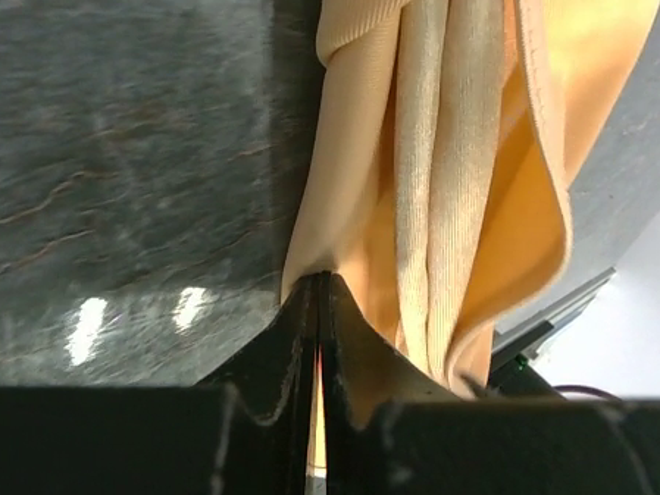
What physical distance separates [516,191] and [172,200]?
8.8 cm

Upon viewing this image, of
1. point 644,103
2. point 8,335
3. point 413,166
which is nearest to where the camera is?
point 8,335

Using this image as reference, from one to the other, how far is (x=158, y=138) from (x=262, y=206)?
0.111 ft

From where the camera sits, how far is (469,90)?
0.362 feet

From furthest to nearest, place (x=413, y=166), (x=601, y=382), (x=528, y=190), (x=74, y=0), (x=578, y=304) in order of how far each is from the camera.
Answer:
(x=601, y=382) → (x=578, y=304) → (x=528, y=190) → (x=413, y=166) → (x=74, y=0)

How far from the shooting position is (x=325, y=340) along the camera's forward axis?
0.102 m

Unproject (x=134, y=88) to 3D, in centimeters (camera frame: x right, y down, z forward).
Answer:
(-2.7, -2.2, 7.8)

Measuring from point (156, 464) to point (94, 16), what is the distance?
57 mm

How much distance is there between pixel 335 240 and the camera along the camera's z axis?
5.07 inches

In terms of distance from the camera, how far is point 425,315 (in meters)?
0.152

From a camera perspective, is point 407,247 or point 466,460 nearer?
point 466,460

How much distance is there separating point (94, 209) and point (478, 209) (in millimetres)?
83

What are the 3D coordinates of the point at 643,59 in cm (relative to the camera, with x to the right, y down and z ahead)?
(12.5, -7.5, 22.6)

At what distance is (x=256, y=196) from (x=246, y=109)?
22 mm

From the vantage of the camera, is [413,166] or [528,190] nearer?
[413,166]

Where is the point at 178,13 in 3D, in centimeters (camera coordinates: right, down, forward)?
(-2.0, -3.1, 7.5)

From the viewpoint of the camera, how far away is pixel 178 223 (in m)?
0.103

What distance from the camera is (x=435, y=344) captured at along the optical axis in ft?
0.527

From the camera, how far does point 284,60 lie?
0.094 metres

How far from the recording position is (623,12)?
145mm

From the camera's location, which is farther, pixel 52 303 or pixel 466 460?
pixel 52 303

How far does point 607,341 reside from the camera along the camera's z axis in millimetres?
741
